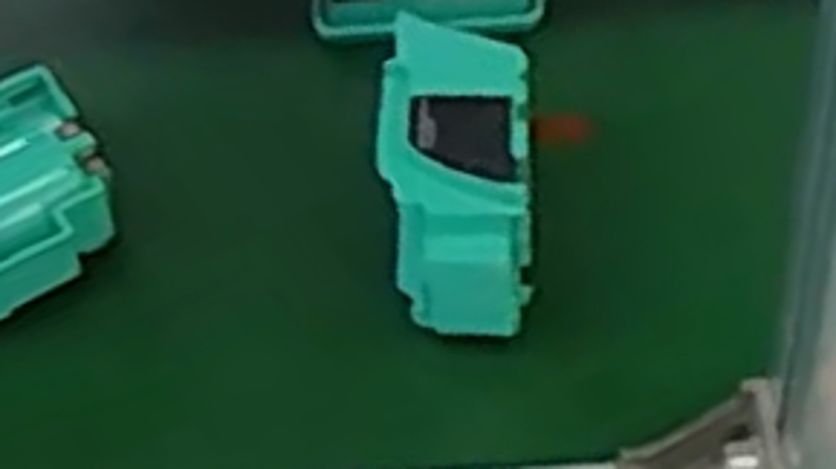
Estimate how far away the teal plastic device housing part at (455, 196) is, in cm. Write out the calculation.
Endpoints: (455, 29), (453, 336)
Physical span ≈ 9.2 cm
Span in pixels = √((455 - 453)² + (336 - 29)²) = 307 px
Focal length ≈ 1820 px
Depth = focal length × physical span / span in pixels = 1820 × 9.2 / 307 = 54.5 cm
